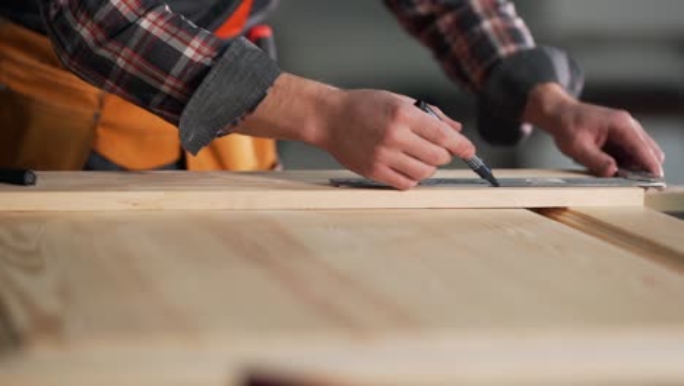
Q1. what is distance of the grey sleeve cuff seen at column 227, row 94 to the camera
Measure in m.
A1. 1.46

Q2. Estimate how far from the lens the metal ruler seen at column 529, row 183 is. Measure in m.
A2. 1.48

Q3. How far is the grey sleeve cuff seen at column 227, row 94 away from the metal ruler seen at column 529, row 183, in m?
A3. 0.29

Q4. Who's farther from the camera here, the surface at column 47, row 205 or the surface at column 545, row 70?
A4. surface at column 545, row 70

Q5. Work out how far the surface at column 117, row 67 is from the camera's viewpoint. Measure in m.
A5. 1.49

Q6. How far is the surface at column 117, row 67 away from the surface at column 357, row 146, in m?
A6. 0.24

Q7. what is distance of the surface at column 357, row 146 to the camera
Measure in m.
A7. 1.44

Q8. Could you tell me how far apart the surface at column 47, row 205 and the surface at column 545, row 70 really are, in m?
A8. 0.66

